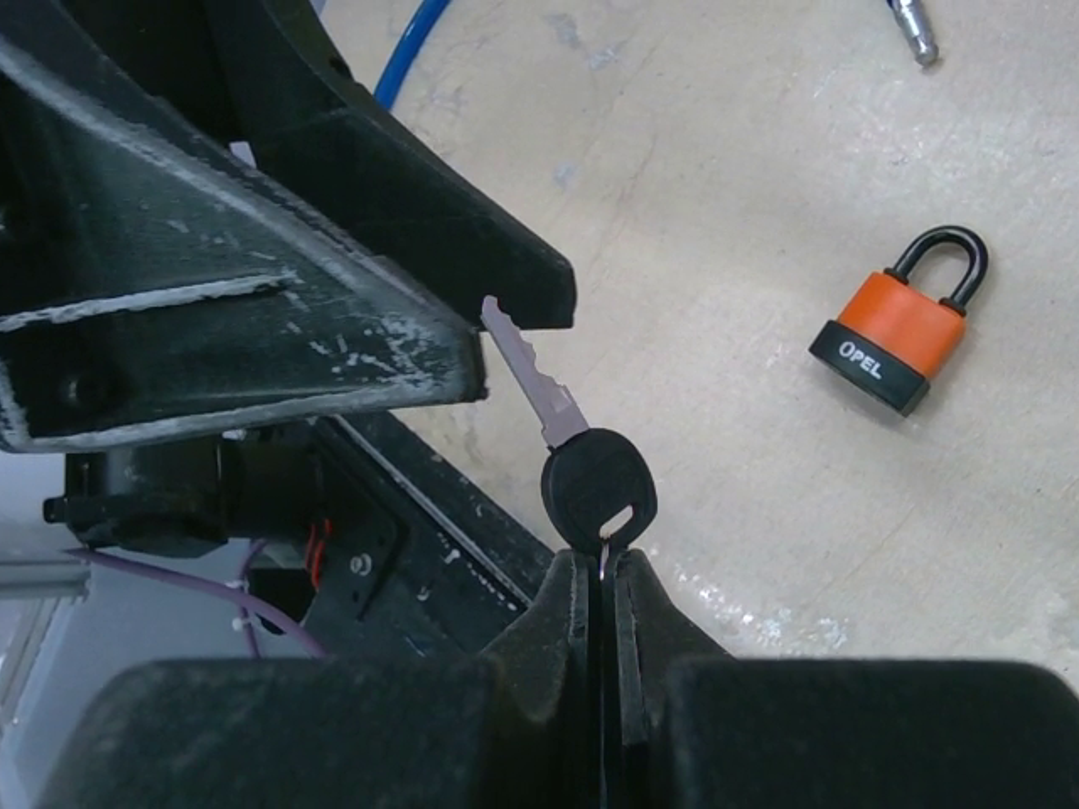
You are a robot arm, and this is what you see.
If a divider is placed between the key at x=599, y=487 and the padlock, on which side of it in the image does the key at x=599, y=487 end up, right or left? Answer: left
If the black shackle were knocked directly away from the key at x=599, y=487, would it slide toward the left or right edge of the picture? Answer: right
I want a half-size crop that excludes the black shackle. Which half do I discard, left or right? Answer: right
Is `depth(the key at x=599, y=487) - depth(the padlock)` negative or positive? Answer: negative
With the gripper at the image centre, which of its sides is more likely to bump the padlock, right or left? Answer: right
